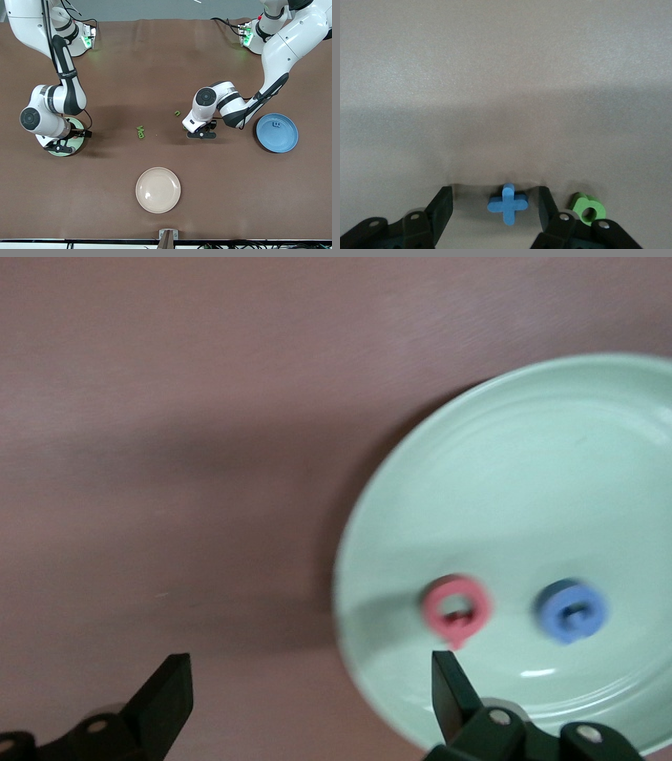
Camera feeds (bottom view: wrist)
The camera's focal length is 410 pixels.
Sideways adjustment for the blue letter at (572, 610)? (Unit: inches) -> Right by 5.0 inches.
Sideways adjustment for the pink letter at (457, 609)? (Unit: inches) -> Right by 2.8 inches.
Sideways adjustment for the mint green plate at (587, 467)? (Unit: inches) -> Right by 4.9 inches.
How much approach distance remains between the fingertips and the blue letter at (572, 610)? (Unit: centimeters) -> Around 3.5 centimeters.
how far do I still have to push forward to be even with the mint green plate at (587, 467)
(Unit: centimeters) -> Around 2.6 centimeters.
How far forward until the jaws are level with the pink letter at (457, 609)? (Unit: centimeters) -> Around 3.9 centimeters.
